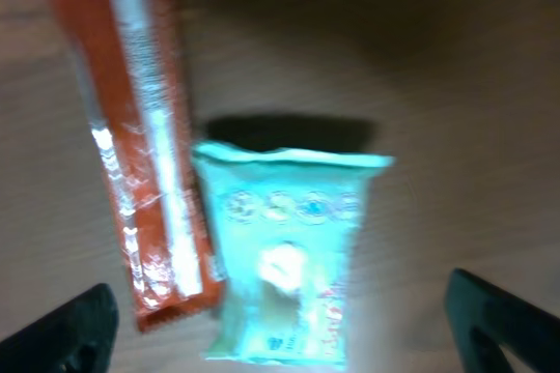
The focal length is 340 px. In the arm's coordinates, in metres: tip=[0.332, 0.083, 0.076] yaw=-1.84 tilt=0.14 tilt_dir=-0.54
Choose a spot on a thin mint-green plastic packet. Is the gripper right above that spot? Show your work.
Thin mint-green plastic packet: at (285, 195)
Where the gripper would land: (267, 233)
Error right in the picture ~ 0.007 m
Error up in the picture ~ 0.015 m
Picture right, in the arm's axes = (cos(yaw), sin(yaw)) = (cos(-1.84), sin(-1.84)) = (-0.266, -0.964)
Picture up, in the arm's axes = (-sin(yaw), cos(yaw)) = (0.964, -0.266)
Move = error right * picture right + error up * picture up = 0.007 * (-0.266, -0.964) + 0.015 * (0.964, -0.266) = (0.013, -0.011) m
Goal = tip + move = (0.332, 0.083) + (0.013, -0.011) = (0.345, 0.072) m
Distance to move = sqrt(0.013**2 + (-0.011)**2) = 0.017 m
Lined up (within 0.02 m)? 0.017 < 0.02, so yes
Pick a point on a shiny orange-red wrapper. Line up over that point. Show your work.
Shiny orange-red wrapper: at (119, 30)
Where the gripper would land: (267, 233)
Error right in the picture ~ -0.056 m
Error up in the picture ~ 0.080 m
Picture right, in the arm's axes = (cos(yaw), sin(yaw)) = (cos(-1.84), sin(-1.84)) = (-0.266, -0.964)
Picture up, in the arm's axes = (-sin(yaw), cos(yaw)) = (0.964, -0.266)
Move = error right * picture right + error up * picture up = -0.056 * (-0.266, -0.964) + 0.080 * (0.964, -0.266) = (0.092, 0.033) m
Goal = tip + move = (0.332, 0.083) + (0.092, 0.033) = (0.424, 0.116) m
Distance to move = sqrt(0.092**2 + 0.033**2) = 0.098 m
Lined up before the move (within 0.02 m)? 0.098 >= 0.02, so no
